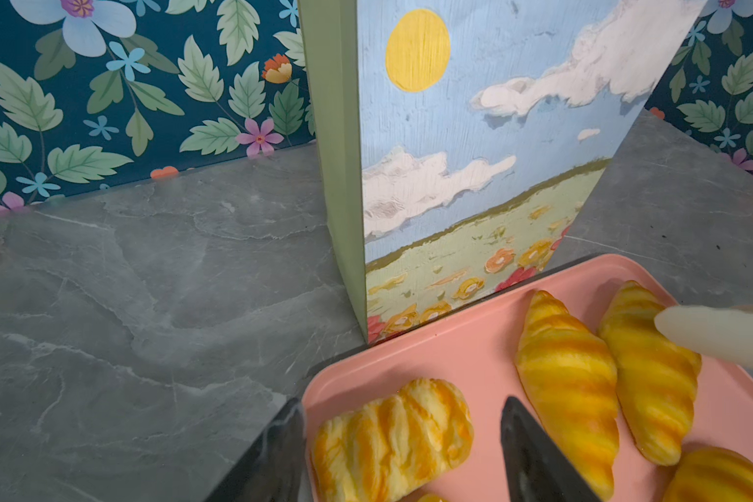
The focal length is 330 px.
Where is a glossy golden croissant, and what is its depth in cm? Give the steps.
Location: (383, 448)
Opposite edges: (317, 482), (469, 411)
Size in the image = sqrt((469 - 317)^2 + (482 - 411)^2) = 168 px
Actual size ≈ 10.7 cm
Depth = focal length * actual size / size in the image = 330 * 10.7 / 168 = 21.0 cm
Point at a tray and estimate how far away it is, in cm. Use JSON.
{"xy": [461, 350], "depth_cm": 30.4}
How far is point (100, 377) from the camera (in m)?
0.274
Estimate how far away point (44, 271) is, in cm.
33.1
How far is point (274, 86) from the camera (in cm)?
44.6
